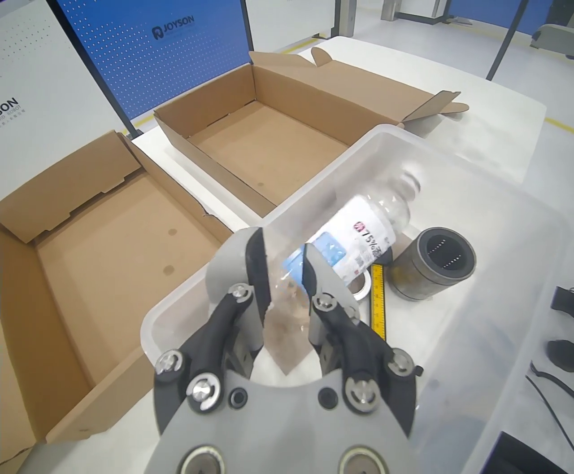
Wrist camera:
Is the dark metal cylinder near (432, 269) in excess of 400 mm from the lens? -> no
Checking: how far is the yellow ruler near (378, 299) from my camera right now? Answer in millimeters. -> 227 mm or so.
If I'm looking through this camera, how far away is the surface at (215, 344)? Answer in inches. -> About 3.0 in from the camera.
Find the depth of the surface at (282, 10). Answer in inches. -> Roughly 81.9 in.
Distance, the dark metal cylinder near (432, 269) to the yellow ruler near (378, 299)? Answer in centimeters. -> I'd say 7.1 cm.
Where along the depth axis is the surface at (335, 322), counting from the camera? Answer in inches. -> Depth: 3.3 in.
